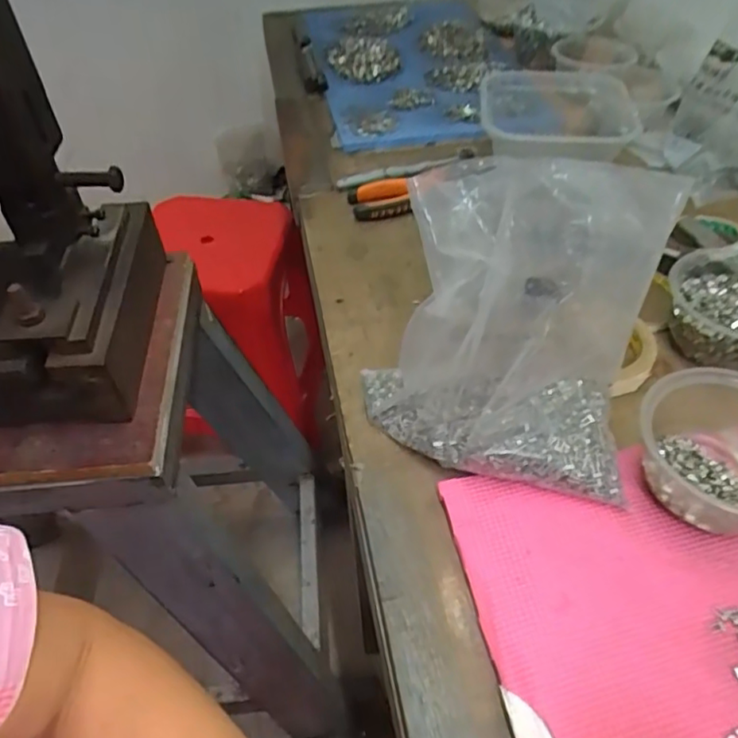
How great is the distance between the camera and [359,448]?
1.558ft

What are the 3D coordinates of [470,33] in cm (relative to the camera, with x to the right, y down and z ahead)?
(16.5, -54.8, 98.6)

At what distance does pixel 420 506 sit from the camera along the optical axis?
17.28 inches

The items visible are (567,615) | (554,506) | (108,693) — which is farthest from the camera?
(554,506)

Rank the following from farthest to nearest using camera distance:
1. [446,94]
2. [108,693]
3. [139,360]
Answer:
[446,94]
[139,360]
[108,693]

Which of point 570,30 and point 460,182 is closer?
point 460,182

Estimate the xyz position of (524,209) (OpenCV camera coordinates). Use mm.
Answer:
(94, -97, 366)

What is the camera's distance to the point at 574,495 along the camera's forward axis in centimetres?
42.0

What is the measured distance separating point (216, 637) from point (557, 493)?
1.640ft

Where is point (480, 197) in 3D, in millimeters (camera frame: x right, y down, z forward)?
(80, -122, 431)

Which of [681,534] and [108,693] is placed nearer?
[108,693]

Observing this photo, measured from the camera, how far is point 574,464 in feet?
1.356

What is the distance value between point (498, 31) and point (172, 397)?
848mm

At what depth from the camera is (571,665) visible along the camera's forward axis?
35.6 centimetres

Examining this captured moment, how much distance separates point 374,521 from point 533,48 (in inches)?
31.55

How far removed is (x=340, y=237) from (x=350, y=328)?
0.123 m

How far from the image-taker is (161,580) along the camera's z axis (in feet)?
2.140

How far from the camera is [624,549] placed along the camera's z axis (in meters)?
0.402

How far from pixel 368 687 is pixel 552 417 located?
72.5cm

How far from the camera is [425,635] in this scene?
0.381 meters

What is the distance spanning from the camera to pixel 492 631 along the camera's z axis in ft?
1.220

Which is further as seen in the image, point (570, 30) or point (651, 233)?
point (570, 30)

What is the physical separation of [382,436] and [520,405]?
0.362 ft
